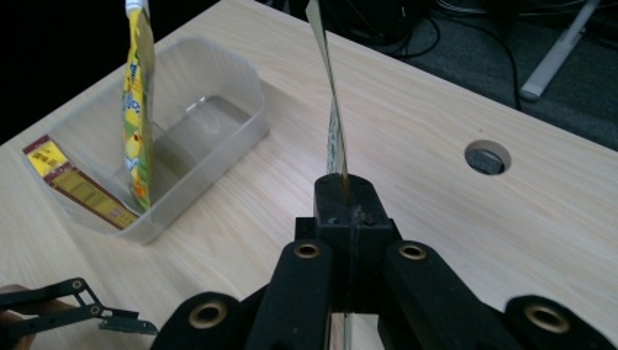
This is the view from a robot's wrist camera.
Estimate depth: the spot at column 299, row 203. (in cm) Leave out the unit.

35.8

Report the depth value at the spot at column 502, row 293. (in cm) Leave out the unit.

28.5

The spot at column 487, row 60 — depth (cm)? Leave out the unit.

140.6

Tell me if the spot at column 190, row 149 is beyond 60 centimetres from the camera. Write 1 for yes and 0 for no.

0

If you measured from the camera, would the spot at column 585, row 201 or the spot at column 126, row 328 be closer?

spot at column 126, row 328

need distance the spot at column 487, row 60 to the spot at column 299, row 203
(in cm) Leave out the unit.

143.1

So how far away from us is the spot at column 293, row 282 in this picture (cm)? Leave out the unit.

6.1

